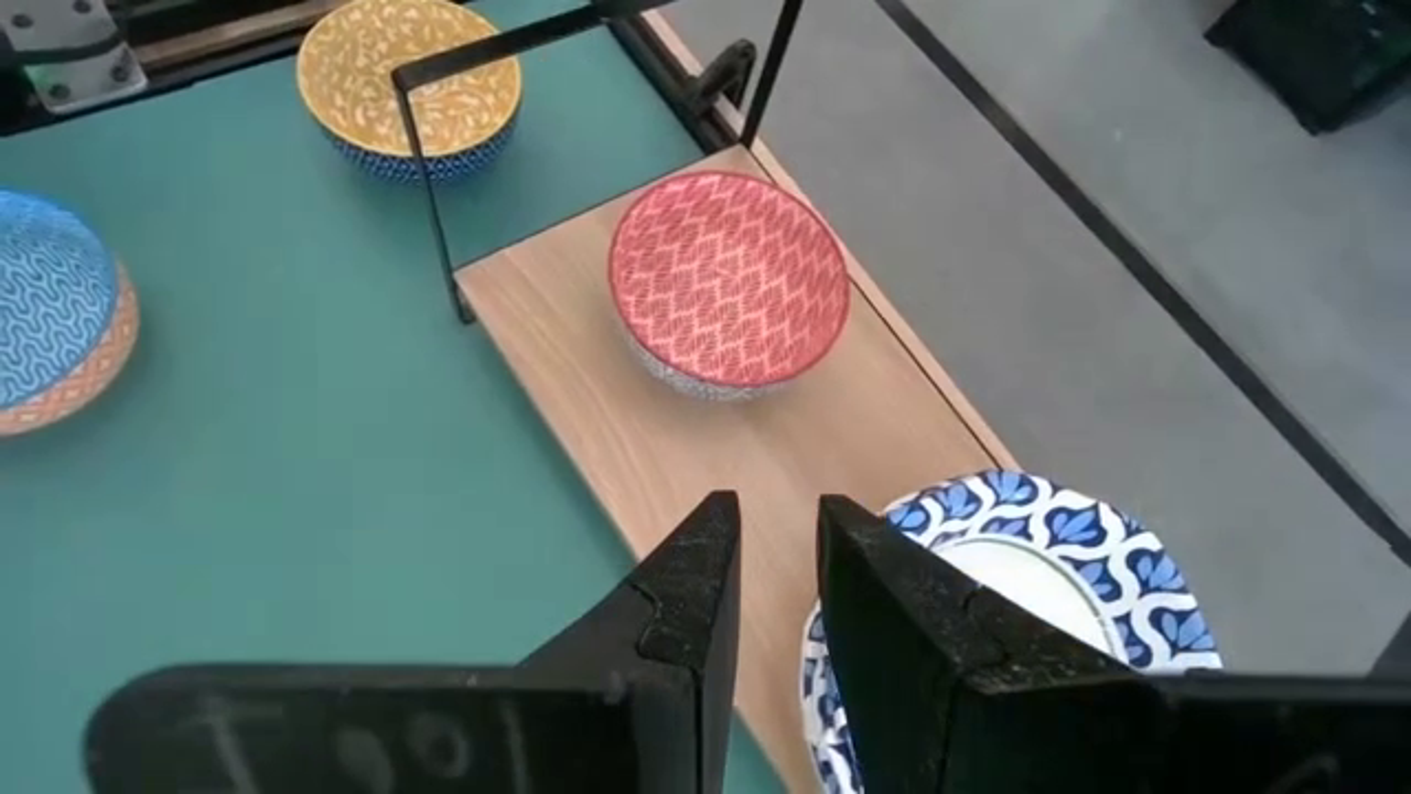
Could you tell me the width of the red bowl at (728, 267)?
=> 12 centimeters
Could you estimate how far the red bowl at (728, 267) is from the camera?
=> 38 centimeters
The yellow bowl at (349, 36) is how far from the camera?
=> 39 centimeters
